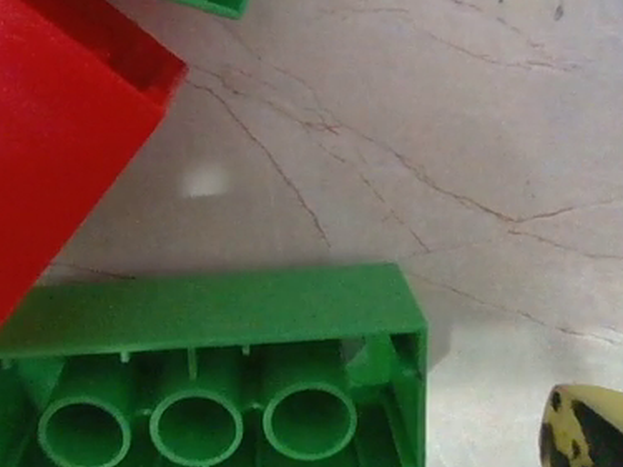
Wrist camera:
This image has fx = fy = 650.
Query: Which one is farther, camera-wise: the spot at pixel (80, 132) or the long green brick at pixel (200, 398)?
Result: The long green brick at pixel (200, 398)
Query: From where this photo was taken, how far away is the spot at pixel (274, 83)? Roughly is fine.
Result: 10 centimeters
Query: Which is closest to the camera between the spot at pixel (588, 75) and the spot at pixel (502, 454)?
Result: The spot at pixel (588, 75)
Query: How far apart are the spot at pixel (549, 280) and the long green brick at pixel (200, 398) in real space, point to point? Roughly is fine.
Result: 6 centimeters
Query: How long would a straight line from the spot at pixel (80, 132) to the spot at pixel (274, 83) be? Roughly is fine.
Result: 4 centimeters
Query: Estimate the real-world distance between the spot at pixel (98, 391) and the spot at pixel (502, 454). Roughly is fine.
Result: 8 centimeters
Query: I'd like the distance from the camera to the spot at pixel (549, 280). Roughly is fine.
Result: 11 centimeters
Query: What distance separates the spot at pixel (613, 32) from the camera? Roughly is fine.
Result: 10 centimeters
